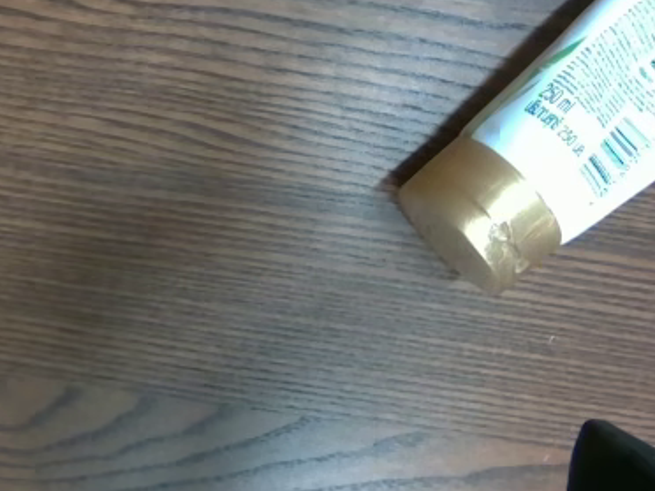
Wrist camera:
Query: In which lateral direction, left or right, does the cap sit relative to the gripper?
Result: Right.
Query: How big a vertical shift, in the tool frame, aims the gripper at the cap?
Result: 0.3 inches up.
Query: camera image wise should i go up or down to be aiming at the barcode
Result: Up.
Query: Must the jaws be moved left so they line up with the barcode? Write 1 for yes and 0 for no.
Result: 0
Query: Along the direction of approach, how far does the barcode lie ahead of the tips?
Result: Approx. 3.8 inches.
